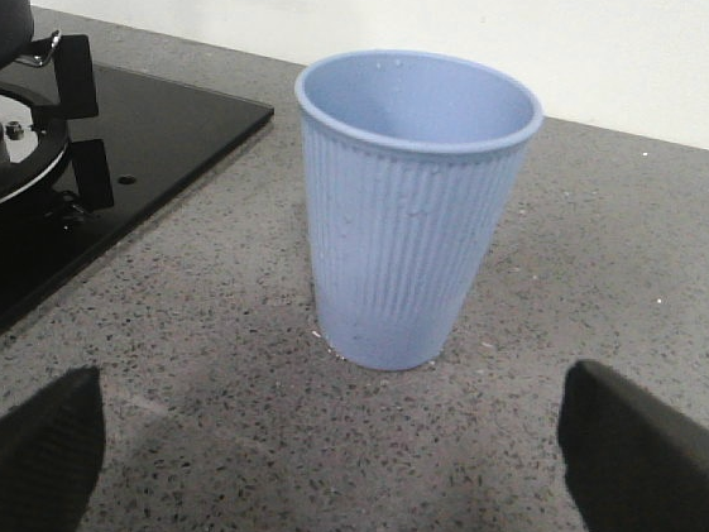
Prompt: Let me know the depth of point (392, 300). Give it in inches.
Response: 8.4 inches.

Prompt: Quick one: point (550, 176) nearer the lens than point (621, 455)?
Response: No.

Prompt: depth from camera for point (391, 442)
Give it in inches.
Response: 8.8 inches.

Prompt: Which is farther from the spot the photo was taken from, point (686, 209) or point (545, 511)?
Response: Point (686, 209).

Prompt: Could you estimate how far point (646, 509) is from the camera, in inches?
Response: 3.6 inches.

